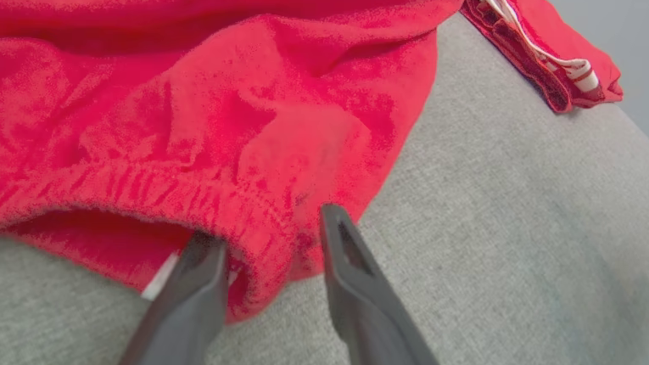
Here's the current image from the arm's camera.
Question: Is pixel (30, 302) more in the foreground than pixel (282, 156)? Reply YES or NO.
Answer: YES

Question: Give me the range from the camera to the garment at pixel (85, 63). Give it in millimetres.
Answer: roughly 135 mm

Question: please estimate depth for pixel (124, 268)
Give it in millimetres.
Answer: roughly 108 mm

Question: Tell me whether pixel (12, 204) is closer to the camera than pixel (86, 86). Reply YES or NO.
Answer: YES

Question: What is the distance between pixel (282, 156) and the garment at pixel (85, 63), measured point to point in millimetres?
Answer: roughly 76 mm

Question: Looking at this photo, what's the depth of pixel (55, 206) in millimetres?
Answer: roughly 98 mm

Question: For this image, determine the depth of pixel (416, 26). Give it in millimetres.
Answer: roughly 236 mm

